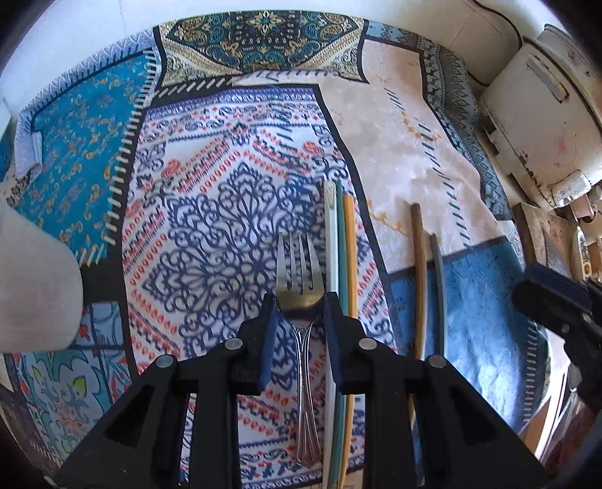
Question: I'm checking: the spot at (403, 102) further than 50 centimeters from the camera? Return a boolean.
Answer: False

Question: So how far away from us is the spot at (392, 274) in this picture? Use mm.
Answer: 150 millimeters

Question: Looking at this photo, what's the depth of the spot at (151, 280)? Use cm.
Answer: 12.0 centimeters

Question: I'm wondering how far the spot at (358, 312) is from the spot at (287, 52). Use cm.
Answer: 28.4 centimeters

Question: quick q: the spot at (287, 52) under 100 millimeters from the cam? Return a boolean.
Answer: False

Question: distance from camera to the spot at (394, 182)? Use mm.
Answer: 175 millimeters

